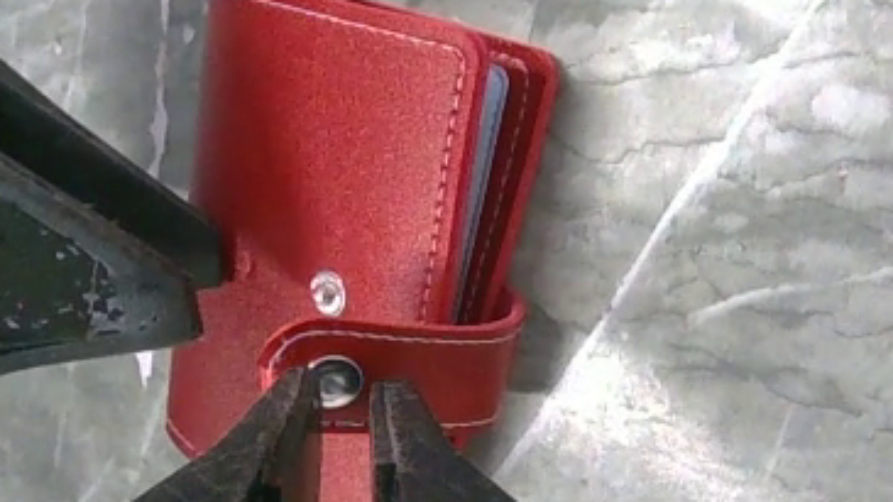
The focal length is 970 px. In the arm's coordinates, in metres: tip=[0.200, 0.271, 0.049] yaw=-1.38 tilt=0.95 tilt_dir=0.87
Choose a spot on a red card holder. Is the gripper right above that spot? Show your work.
Red card holder: pixel (346, 121)
Going straight down, the gripper lands at: (396, 372)
Offset right in the picture ≈ -0.017 m
Offset up in the picture ≈ 0.039 m
Picture right, in the arm's axes = (cos(yaw), sin(yaw)) = (cos(-1.38), sin(-1.38)) = (0.190, -0.982)
Picture up, in the arm's axes = (-sin(yaw), cos(yaw)) = (0.982, 0.190)
Move = offset right × picture right + offset up × picture up = -0.017 × (0.190, -0.982) + 0.039 × (0.982, 0.190) = (0.035, 0.024) m
Target = tip + move = (0.200, 0.271) + (0.035, 0.024) = (0.235, 0.295) m
Length of the move = √(0.035² + 0.024²) = 0.042 m
Lined up (within 0.02 m)? 0.042 ≥ 0.02, so no
